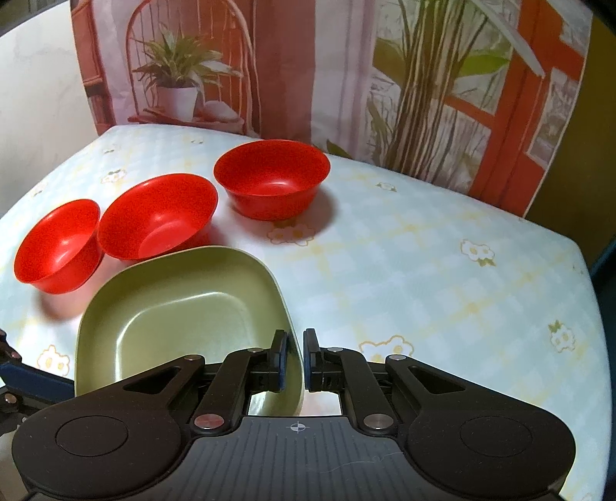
Need depth of the point at [364, 174] from the camera.
Answer: 36.5cm
At what distance from the camera does the point at [414, 207] appear?
Answer: 31.9cm
Checking: how far is the point at [360, 219] from my camera right now?
Answer: 29.9cm
